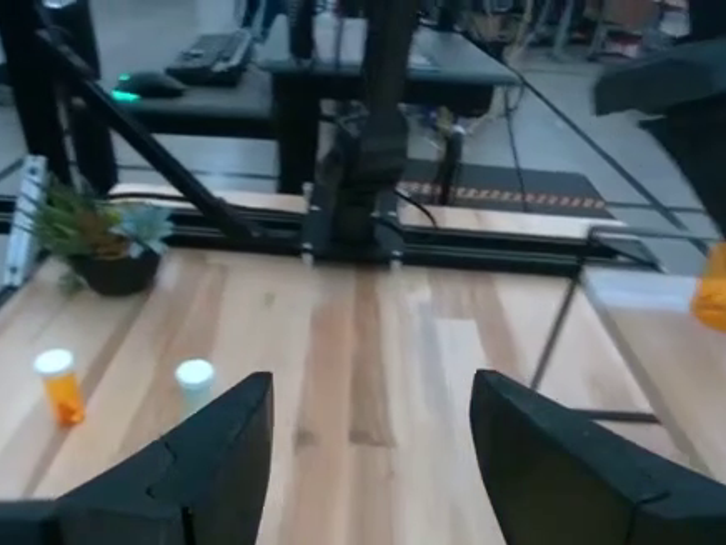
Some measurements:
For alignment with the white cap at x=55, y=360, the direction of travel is left.
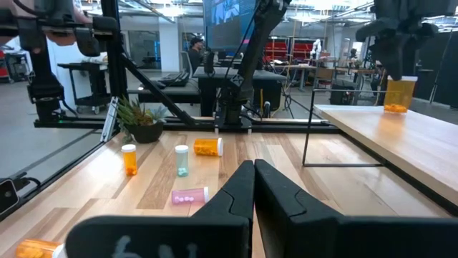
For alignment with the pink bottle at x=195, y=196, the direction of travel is left.
